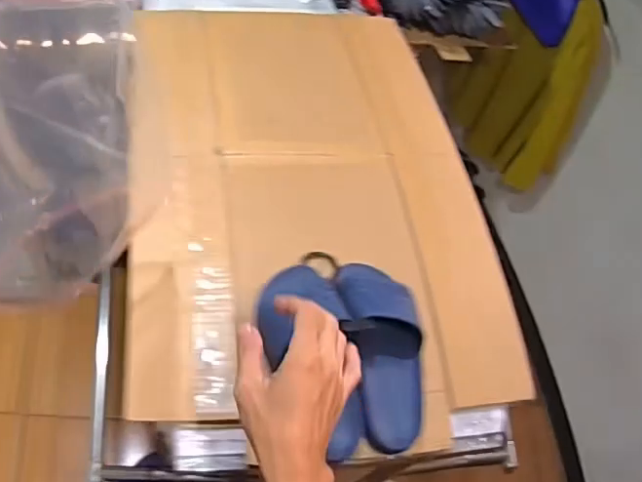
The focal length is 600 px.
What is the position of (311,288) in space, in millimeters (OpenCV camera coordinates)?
(-11, 52, 681)

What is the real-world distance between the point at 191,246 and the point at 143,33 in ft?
1.40

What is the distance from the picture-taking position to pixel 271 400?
1.473 feet

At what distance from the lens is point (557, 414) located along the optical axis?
1753 mm

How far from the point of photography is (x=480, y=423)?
69.0 cm

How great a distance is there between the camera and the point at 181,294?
683 mm

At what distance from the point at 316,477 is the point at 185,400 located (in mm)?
220

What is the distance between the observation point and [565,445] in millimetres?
1710

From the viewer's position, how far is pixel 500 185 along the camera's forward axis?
6.390 ft

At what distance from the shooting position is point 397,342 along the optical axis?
660 mm

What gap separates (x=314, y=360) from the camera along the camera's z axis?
18.25 inches

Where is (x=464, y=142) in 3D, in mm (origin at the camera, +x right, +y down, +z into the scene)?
(498, -314, 1959)

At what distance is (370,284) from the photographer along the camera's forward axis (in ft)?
2.30

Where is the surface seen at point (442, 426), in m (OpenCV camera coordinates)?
(0.155, 0.206, 0.672)
